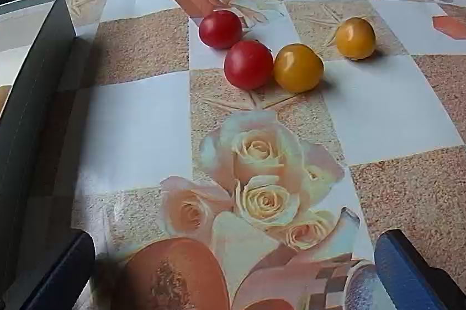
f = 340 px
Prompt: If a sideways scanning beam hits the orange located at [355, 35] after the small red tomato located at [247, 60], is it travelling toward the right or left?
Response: Right

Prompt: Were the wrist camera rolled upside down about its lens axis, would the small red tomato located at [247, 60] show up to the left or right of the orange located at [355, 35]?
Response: Right

